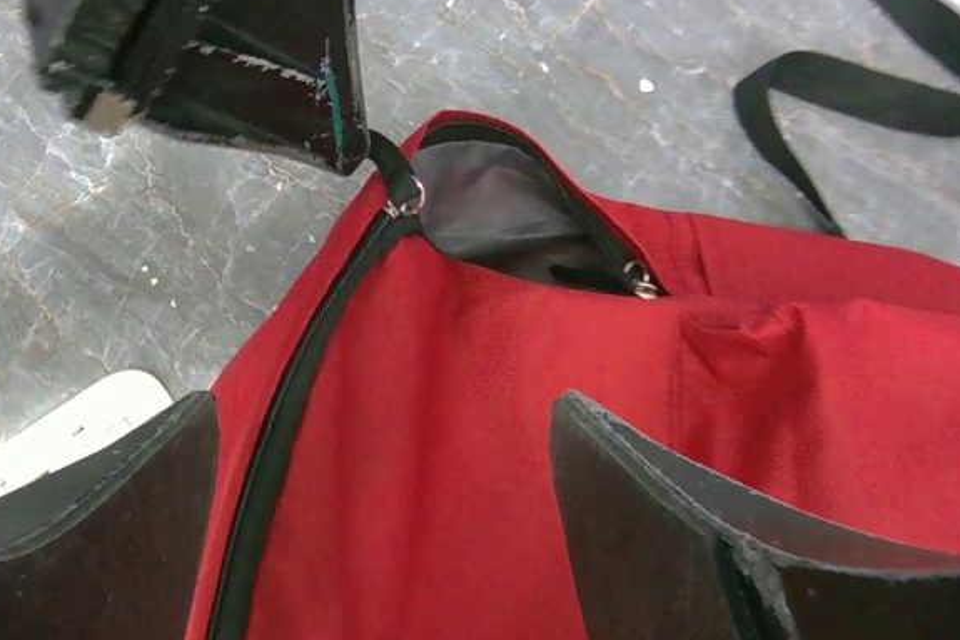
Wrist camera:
Query: Trimming a strip off just one side edge, which side, right or left, would you crop to cut out the zip slider located at [648, 291] but keep the black strap located at [830, 82]?
Result: left
Query: If a vertical crop line were drawn between the zip slider located at [648, 291] and the black strap located at [830, 82], which side, left or right, should you keep to retain the zip slider located at [648, 291]?
Result: left
Query: Pushing the red fabric located at [850, 371] from its left side in the image, would it travel toward the edge or the middle of the photo?
Result: the edge
Query: Compared with the right side of the image, does the left side show more or less of the red fabric located at [850, 371]?
Result: less
